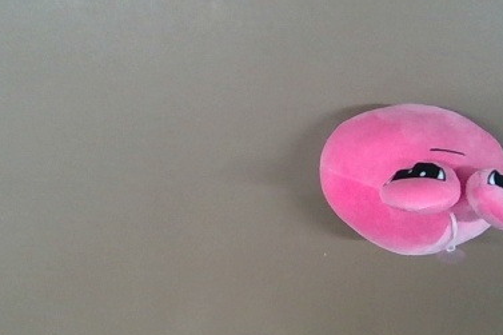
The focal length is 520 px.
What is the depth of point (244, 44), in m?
0.58
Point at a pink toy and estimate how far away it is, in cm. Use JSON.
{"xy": [414, 176], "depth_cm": 43.2}
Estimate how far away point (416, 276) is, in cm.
64.7
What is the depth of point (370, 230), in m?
0.52
